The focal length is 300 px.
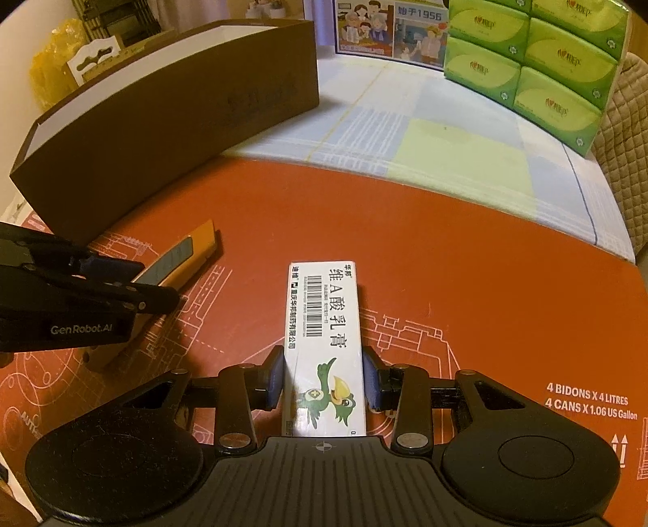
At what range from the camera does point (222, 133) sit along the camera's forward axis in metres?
0.28

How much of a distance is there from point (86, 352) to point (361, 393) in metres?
0.18

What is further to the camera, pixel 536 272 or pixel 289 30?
pixel 289 30

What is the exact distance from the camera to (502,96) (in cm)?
33.2

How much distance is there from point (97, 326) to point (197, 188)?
193 millimetres

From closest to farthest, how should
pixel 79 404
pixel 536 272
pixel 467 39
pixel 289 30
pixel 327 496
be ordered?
pixel 327 496, pixel 79 404, pixel 536 272, pixel 289 30, pixel 467 39

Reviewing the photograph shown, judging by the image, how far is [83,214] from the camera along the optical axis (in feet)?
0.71

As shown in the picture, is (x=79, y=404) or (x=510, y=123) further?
(x=510, y=123)

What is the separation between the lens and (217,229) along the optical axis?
23.3cm

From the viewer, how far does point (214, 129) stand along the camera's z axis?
27.0 centimetres

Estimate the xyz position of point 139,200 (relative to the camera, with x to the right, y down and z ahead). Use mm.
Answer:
(-188, -80, 259)

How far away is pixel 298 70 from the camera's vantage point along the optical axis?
0.921 feet

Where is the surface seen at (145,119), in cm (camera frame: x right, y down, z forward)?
(-16.0, -14.3, 20.8)

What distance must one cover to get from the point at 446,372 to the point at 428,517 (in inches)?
5.42

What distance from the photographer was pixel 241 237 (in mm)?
227

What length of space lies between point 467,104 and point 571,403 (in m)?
0.39

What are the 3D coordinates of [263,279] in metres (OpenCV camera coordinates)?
(-0.043, 0.000, 0.205)

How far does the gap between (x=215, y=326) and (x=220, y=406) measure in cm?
12.3

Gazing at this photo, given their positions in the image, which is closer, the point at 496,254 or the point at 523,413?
the point at 523,413

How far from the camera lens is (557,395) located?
14.2cm

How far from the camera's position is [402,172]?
0.26 metres

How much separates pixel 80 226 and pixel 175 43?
0.34m

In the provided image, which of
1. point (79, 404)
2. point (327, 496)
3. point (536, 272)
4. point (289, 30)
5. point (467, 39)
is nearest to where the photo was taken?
point (327, 496)
